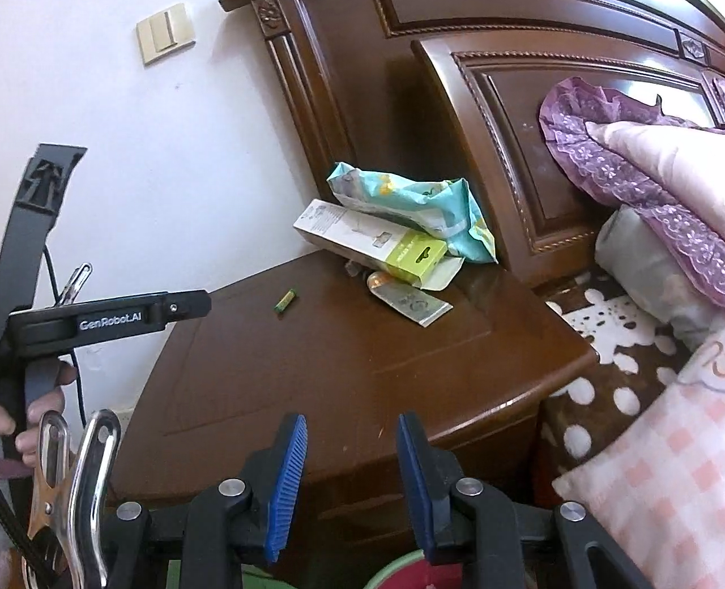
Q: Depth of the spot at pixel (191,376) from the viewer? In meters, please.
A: approximately 0.350 meters
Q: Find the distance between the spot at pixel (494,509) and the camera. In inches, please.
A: approximately 2.5 inches
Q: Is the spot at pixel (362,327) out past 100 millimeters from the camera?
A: yep
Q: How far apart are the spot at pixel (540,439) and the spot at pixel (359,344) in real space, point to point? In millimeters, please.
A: approximately 217 millimeters
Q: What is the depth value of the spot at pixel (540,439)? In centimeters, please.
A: approximately 31.0 centimeters
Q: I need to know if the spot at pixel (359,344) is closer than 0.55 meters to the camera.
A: yep
